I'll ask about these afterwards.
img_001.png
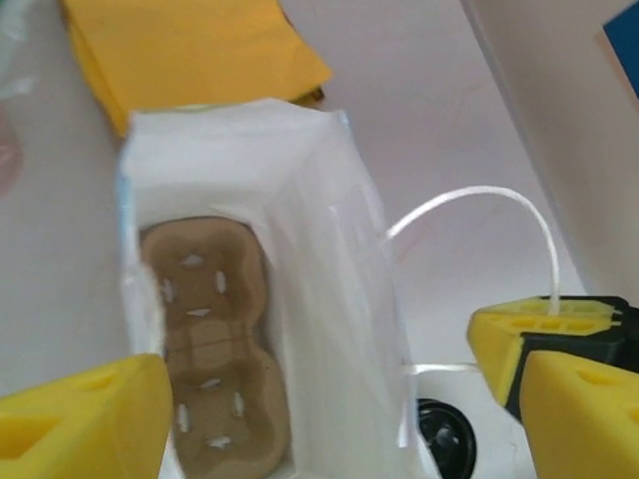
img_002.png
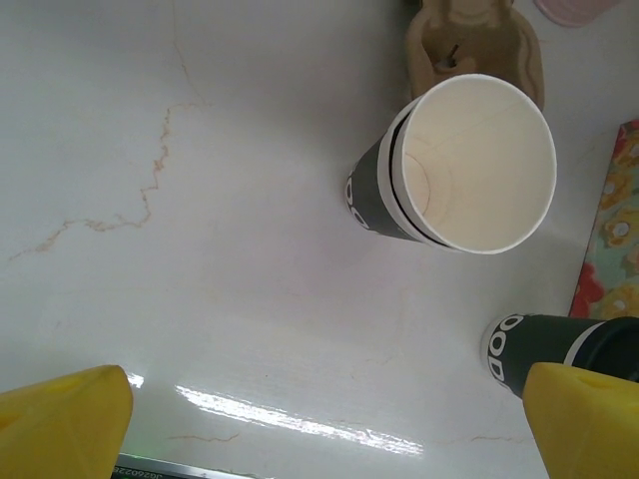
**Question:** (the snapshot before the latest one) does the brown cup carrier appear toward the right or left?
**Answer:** left

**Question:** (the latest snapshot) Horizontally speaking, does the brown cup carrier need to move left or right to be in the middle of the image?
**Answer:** left

